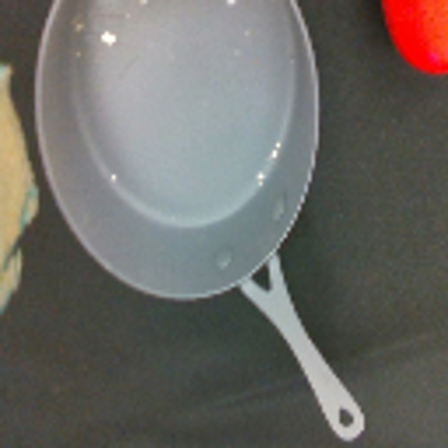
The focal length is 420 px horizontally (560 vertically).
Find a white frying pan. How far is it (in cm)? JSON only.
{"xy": [180, 138], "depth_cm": 21.1}
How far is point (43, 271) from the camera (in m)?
0.240
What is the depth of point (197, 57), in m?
0.197
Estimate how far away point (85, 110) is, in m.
0.204
